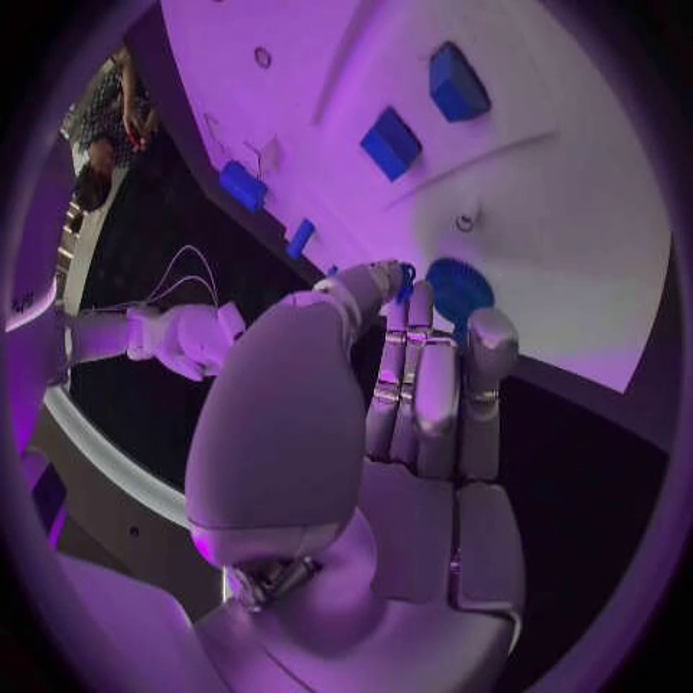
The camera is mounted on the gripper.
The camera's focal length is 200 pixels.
> i need the depth for the spot at (491, 199)
(in millimeters) Just the number.
71
> i need the depth for the spot at (477, 186)
(in millimeters) Just the number.
71
> i need the depth for the spot at (393, 162)
(in millimeters) Just the number.
69
